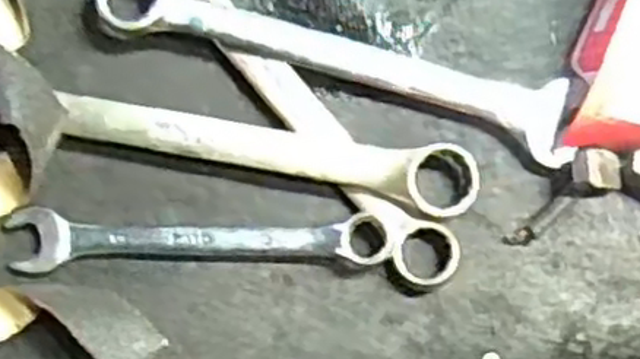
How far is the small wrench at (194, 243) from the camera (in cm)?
36.5
